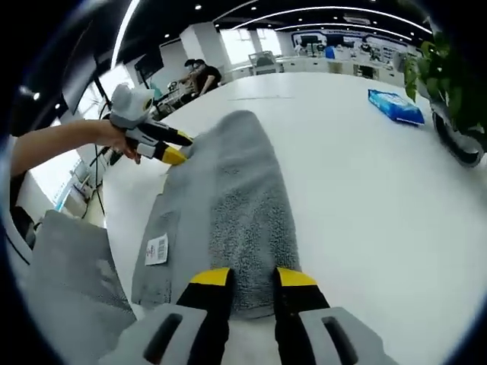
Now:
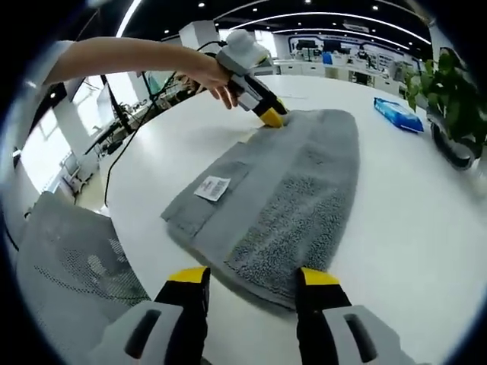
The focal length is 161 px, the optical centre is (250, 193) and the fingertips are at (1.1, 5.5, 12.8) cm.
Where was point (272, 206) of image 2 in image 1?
[216, 236]
